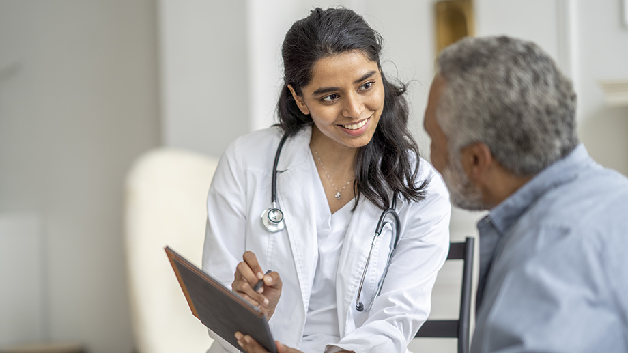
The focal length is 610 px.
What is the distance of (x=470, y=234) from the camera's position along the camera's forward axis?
9.89ft

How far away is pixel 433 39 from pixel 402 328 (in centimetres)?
201

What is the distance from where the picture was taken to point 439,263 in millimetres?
1525

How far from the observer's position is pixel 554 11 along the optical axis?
111 inches

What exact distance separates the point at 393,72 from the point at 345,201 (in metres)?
1.73

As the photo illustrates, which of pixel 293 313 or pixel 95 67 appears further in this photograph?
pixel 95 67

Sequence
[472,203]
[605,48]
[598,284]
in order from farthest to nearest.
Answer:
[605,48] → [472,203] → [598,284]

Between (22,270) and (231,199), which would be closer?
(231,199)

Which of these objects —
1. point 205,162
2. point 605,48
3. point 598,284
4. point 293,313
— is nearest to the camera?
point 598,284

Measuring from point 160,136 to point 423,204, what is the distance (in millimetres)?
1544

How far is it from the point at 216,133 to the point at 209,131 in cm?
3

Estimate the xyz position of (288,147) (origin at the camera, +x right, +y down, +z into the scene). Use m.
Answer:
(-0.07, -0.08, 1.64)

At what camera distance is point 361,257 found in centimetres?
147

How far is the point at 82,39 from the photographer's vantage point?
2.78 meters

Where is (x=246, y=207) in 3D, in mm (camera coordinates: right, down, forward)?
(-174, 80, 1581)

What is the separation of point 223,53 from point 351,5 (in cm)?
94

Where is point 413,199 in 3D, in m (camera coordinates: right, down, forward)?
(0.25, 0.06, 1.52)

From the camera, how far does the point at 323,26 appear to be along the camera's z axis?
59.0 inches

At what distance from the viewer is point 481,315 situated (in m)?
0.82

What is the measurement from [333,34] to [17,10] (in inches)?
77.8

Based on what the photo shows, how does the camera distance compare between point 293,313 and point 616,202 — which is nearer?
point 616,202

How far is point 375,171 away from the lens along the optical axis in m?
1.58

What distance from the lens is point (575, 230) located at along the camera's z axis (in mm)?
745
